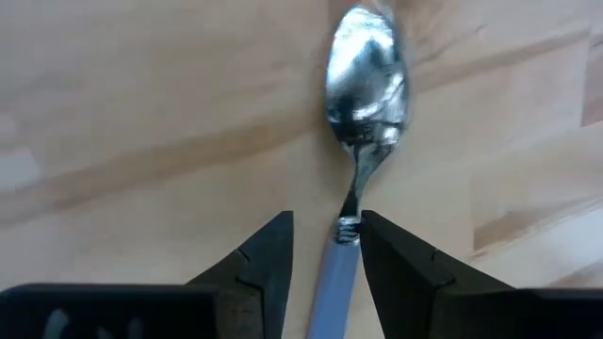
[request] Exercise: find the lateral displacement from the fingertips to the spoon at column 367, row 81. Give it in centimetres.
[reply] Right: 1.0 cm
